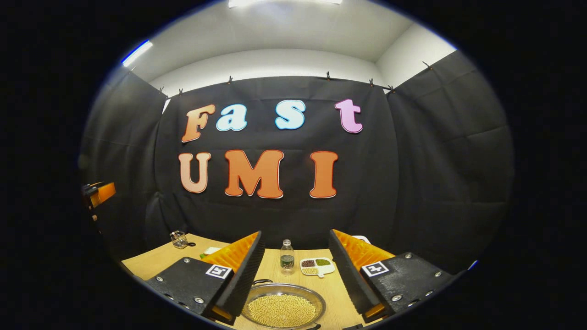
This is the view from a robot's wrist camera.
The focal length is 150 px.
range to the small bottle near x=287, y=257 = 48 centimeters
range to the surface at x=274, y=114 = 86 centimeters
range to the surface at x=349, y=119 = 87 centimeters
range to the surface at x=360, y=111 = 88 centimeters
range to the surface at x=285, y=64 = 108 centimeters
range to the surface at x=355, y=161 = 84 centimeters
